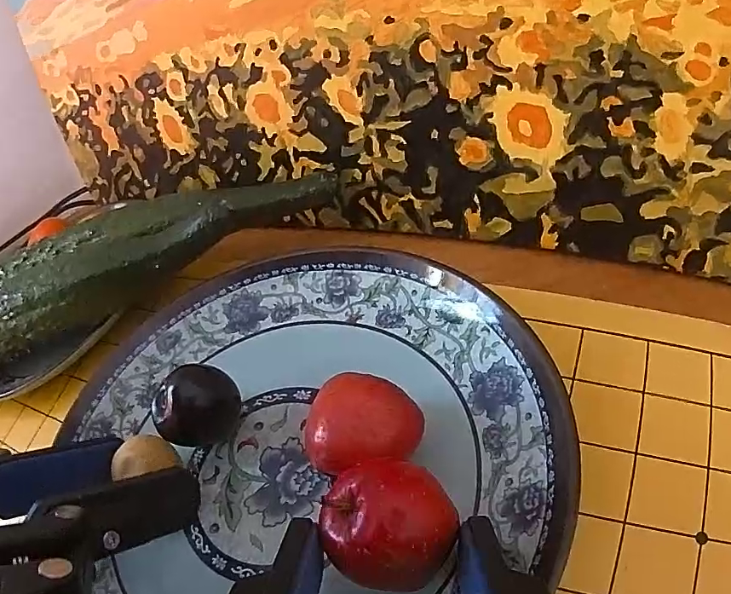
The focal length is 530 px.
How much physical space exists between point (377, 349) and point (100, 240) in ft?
0.437

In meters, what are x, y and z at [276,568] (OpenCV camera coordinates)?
(-0.017, 0.048, 0.084)

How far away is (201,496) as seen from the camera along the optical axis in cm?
15.1

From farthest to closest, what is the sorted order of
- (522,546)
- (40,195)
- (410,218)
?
(40,195) > (410,218) > (522,546)

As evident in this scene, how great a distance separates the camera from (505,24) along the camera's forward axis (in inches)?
6.10

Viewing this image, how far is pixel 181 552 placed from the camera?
0.138m

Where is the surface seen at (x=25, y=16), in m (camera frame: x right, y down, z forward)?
(-0.195, -0.174, 0.226)

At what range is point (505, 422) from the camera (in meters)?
0.141

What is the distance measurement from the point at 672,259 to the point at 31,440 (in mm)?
284

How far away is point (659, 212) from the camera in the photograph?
0.171m

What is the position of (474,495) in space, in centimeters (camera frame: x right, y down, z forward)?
(2.9, 5.2, 13.0)

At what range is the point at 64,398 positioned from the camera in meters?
0.211

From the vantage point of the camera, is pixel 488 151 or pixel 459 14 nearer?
pixel 459 14

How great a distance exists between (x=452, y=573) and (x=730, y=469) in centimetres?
8.8

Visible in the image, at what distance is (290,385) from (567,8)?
15.7cm

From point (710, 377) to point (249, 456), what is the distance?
6.03 inches

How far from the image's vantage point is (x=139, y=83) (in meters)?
0.235

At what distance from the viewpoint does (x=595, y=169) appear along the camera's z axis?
0.570 ft

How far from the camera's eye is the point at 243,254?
0.829 ft

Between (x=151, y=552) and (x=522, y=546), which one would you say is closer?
(x=522, y=546)

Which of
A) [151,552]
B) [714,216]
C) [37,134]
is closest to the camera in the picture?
[151,552]

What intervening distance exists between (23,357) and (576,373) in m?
0.248

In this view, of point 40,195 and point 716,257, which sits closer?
point 716,257
